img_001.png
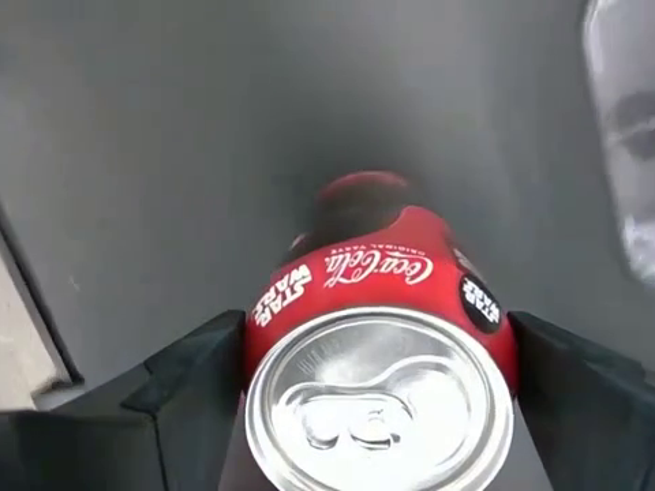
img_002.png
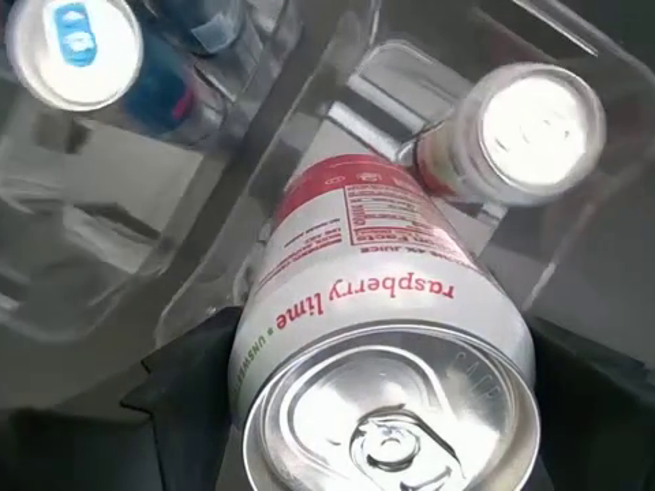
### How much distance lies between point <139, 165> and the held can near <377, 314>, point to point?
about 0.294 meters

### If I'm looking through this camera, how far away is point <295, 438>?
about 0.089 meters

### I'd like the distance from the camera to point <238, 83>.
about 0.318 meters

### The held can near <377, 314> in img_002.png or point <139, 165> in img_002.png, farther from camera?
point <139, 165> in img_002.png

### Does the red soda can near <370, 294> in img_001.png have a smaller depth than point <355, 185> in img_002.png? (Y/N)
Y

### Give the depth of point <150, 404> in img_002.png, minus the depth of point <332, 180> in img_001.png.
-0.148 meters

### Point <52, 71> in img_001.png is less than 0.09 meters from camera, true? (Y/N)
N

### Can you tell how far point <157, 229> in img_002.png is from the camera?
about 0.330 meters

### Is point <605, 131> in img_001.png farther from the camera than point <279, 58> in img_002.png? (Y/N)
N

